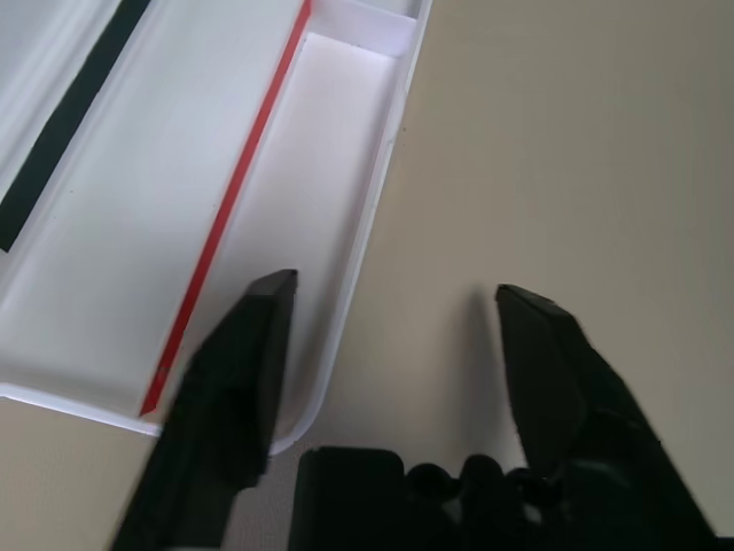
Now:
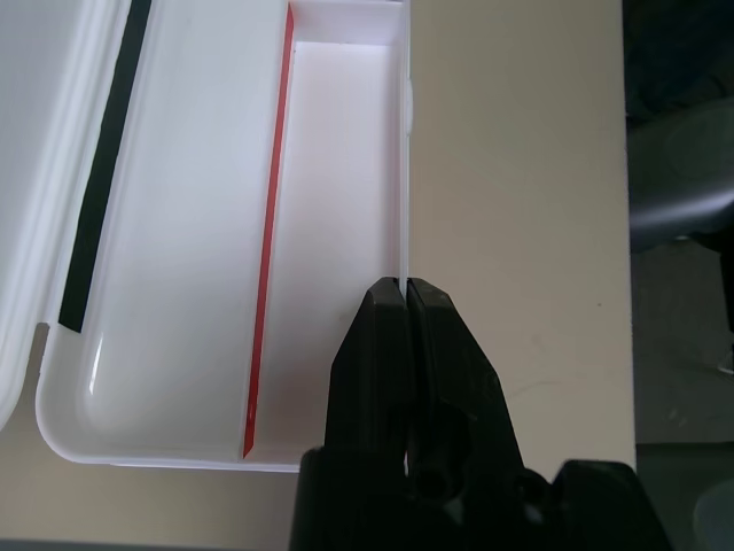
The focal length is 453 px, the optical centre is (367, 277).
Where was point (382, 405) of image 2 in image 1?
on the gripper
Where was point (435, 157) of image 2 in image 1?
[580, 262]
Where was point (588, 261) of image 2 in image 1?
[714, 449]
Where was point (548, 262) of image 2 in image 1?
[669, 432]
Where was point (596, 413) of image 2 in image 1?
out of view
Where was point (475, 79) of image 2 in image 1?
[646, 191]
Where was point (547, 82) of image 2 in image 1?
[722, 224]
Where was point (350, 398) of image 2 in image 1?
on the gripper
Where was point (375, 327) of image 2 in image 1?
on the gripper
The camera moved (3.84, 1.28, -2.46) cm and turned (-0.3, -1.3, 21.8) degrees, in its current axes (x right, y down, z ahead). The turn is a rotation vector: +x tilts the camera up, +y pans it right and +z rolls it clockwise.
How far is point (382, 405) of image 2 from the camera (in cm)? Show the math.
Same point in image 1: it moves with the camera, so can't triangulate
Depth by eye ≈ 7.8 cm
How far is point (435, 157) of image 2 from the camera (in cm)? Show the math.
Same point in image 1: (580, 262)
Lens distortion: small
With the camera's turn undone = (580, 262) rotated by (0.3, 1.3, -21.8) degrees = (571, 179)
Parallax in x = 571 - 435 = 136 px
Pixels from centre = 571 - 367 = 204 px
Depth = (focal length · move right - pixels from centre · move ahead) / parallax = (453 · 3.84 - 204 · (-2.46)) / 136 = (1739.52 - (-501.84)) / 136 = 2241.36 / 136 = 16.5 cm
